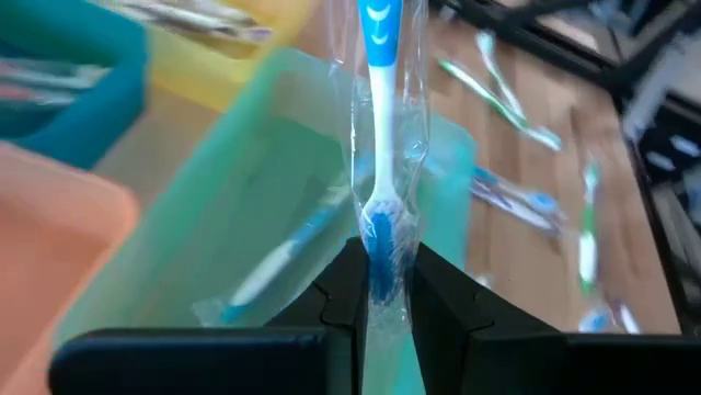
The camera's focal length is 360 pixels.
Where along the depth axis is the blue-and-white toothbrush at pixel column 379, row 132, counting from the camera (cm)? about 9 centimeters
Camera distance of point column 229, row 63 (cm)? about 27 centimeters
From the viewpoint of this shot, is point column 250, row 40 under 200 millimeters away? no
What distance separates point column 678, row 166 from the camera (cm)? about 64 centimeters
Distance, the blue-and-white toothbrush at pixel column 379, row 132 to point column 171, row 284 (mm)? about 204 millimeters
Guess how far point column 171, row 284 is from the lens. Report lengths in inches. about 9 inches
